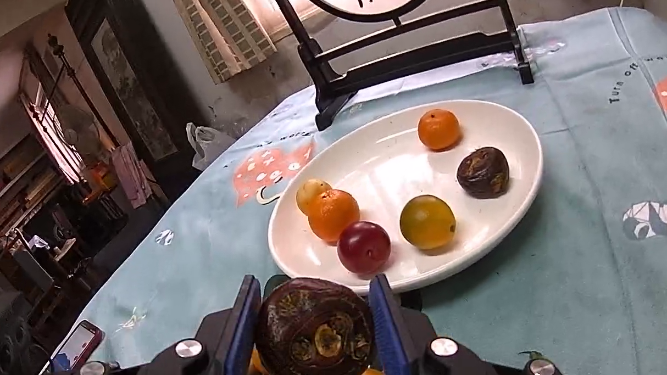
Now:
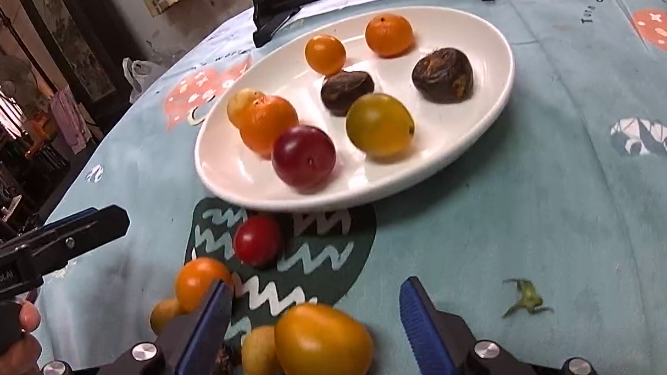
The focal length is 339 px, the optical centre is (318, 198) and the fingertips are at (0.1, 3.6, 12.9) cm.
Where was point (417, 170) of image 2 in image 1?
[458, 261]
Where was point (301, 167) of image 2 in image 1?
[362, 257]
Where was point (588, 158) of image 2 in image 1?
[603, 243]
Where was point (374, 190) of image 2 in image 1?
[422, 279]
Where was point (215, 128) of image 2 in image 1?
[285, 213]
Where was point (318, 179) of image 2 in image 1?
[376, 267]
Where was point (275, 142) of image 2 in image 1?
[340, 235]
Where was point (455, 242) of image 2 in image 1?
[484, 321]
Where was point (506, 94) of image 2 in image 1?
[535, 187]
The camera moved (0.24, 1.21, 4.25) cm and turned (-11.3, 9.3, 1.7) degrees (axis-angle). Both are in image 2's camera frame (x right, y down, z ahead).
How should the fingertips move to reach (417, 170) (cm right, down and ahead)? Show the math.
Same point in image 1: (458, 261)
Lens distortion: too large to triangulate
Depth by eye ~ 15.2 cm
Right of the camera ~ 4.6 cm
Down from the camera ~ -1.3 cm
From the fingertips = (right, down, depth) - fingertips = (4.6, -1.3, 15.2) - (0.1, 3.6, 12.9) = (4.5, -4.9, 2.3) cm
Would closing now pinch that exact spot? no
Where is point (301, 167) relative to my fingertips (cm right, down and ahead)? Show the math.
Same point in image 1: (362, 257)
Lens distortion: small
With the camera's turn undone = (362, 257) rotated by (11.3, -9.3, -1.7) degrees = (307, 189)
Parallax in y = 189 - 167 = 22 px
Pixels from centre = 189 - 198 = -9 px
Depth = (focal length * move down - pixels from centre * move ahead) / parallax = (339 * 1.21 - (-9) * 4.25) / 22 = (410.19 - (-38.25)) / 22 = 448.44 / 22 = 20.4 cm
Right of the camera = (x - centre x) * depth / focal length = (301 - 318) * 20.4 / 339 = -1.0 cm
Down from the camera = (y - centre y) * depth / focal length = (167 - 198) * 20.4 / 339 = -1.9 cm
From the fingertips = (right, down, depth) - fingertips = (-1.0, -1.9, 20.4) - (0.1, 3.6, 12.9) = (-1.1, -5.5, 7.5) cm
Would closing now pinch that exact spot? no
